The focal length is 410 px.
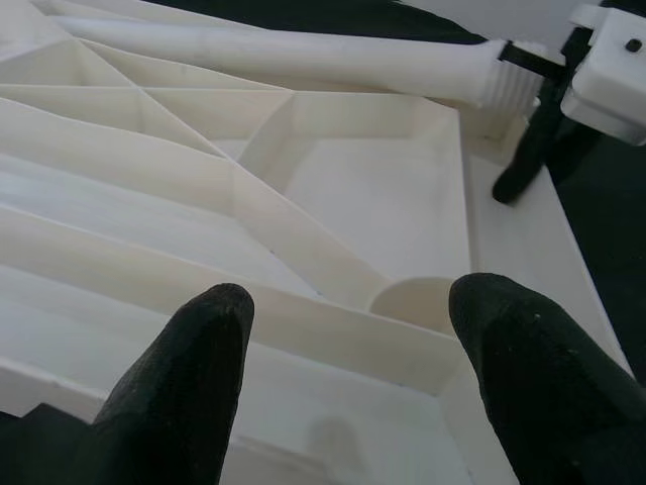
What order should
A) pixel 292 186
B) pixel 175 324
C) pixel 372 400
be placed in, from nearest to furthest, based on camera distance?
pixel 175 324, pixel 372 400, pixel 292 186

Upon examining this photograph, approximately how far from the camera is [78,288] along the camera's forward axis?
16.2 centimetres

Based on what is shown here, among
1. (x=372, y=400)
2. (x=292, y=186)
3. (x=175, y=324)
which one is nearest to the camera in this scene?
(x=175, y=324)

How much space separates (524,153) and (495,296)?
0.625ft

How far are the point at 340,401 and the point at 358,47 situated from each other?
21.5 centimetres

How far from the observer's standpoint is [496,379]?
81 mm

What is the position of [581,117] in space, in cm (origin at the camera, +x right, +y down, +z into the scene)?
(11.9, -5.8, 19.3)

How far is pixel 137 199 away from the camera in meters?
0.204

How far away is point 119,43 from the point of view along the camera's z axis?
273 mm

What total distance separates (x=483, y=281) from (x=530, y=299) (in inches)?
0.57

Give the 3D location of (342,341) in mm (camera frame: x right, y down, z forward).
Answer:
(5, 35, 143)

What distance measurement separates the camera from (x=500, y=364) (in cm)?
7.9

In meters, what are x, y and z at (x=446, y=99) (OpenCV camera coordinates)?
(0.079, -0.096, 0.276)

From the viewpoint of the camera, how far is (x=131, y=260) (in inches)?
5.81

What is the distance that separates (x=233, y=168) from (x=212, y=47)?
0.411ft

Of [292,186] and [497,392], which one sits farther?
[292,186]

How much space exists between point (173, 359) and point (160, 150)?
150mm

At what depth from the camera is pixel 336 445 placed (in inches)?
5.41

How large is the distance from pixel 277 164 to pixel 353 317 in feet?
0.459

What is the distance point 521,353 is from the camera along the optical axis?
72 mm

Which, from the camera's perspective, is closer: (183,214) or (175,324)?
(175,324)

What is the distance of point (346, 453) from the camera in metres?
0.136
